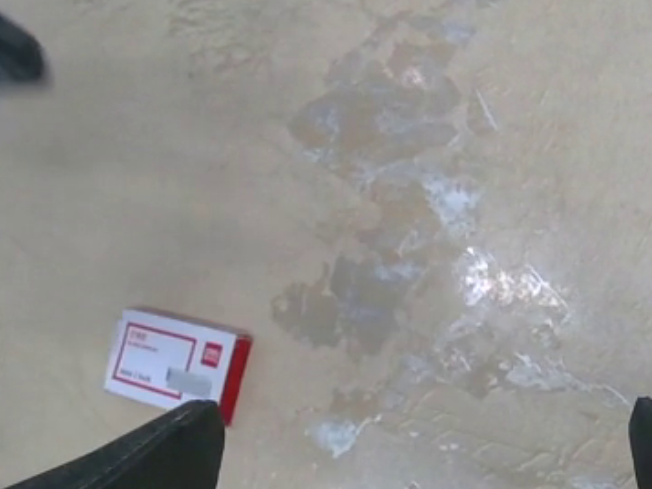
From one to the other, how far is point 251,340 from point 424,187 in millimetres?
99

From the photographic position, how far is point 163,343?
1.062 feet

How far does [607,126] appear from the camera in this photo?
0.830ft

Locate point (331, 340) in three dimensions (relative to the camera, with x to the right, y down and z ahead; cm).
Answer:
(0.3, 3.9, 29.1)

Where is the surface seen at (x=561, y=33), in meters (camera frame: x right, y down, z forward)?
(0.089, -0.080, 0.273)

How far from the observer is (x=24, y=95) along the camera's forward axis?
17.40 inches

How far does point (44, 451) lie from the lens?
36.2cm

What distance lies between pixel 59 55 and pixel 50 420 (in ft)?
0.664

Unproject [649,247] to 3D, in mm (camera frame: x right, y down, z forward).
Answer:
(109, 0, 233)

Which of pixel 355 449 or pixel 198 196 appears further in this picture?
pixel 198 196

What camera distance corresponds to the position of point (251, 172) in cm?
33.7

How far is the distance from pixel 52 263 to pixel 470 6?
245 millimetres

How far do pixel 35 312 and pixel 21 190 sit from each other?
0.240 ft

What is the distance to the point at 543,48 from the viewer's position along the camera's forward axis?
275mm

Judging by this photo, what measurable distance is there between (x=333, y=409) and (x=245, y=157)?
125 millimetres

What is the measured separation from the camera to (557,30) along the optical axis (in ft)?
0.899

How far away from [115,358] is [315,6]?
0.183m

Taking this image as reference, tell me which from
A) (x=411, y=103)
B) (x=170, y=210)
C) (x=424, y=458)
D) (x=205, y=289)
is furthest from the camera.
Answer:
(x=170, y=210)

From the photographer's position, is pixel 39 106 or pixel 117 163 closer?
pixel 117 163

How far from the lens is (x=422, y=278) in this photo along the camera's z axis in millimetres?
276

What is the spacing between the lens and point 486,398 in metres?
0.250

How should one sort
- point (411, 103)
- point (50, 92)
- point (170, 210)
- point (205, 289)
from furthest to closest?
point (50, 92), point (170, 210), point (205, 289), point (411, 103)
